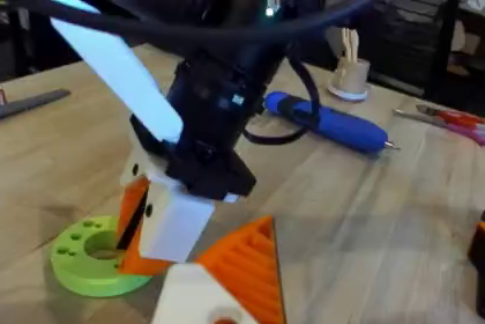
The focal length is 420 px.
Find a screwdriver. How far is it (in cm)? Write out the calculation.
Location: (344, 127)
Opposite edges: (327, 136), (335, 110)
Apparent span = √((335 − 327)² + (136 − 110)²) = 27 px
True span ≈ 4.1 cm
Distance from the camera = focal length × true span ÷ apparent span = 420 × 4.1 ÷ 27 = 63.8 cm
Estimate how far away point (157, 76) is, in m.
0.741
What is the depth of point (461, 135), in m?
0.767
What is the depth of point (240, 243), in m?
0.152
